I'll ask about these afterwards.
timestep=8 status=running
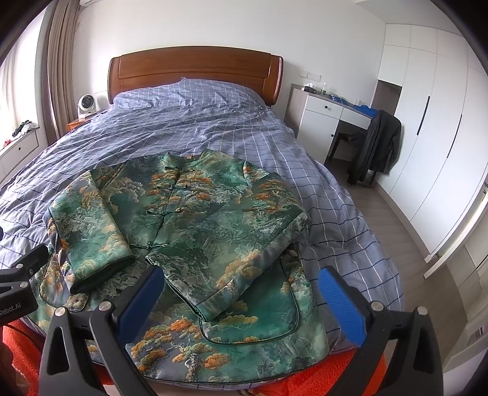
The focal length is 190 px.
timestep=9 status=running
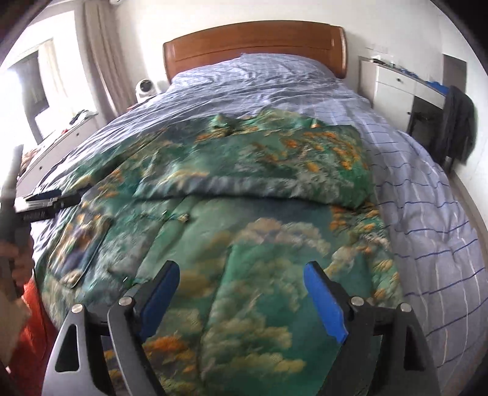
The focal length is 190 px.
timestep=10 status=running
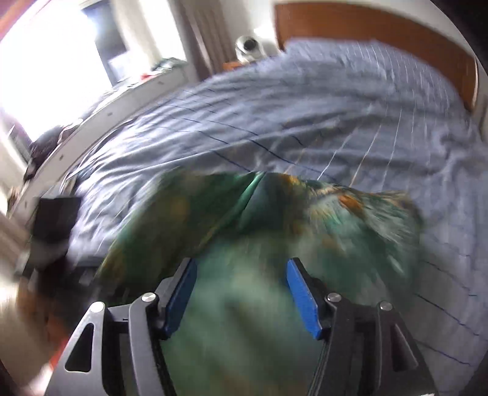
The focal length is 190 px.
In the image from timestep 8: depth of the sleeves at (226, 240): 30.6 centimeters
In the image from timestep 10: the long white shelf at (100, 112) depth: 114.4 centimeters
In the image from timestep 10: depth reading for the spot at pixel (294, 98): 40.8 centimeters
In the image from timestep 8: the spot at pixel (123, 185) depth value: 41.9 centimeters
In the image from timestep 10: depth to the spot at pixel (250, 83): 53.2 centimeters
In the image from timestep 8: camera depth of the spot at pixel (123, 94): 121.6 centimeters
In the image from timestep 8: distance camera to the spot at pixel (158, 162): 51.6 centimeters
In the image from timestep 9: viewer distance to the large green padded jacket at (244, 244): 17.8 centimeters
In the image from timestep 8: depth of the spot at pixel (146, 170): 48.4 centimeters
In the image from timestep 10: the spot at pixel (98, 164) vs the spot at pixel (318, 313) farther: The spot at pixel (98, 164)
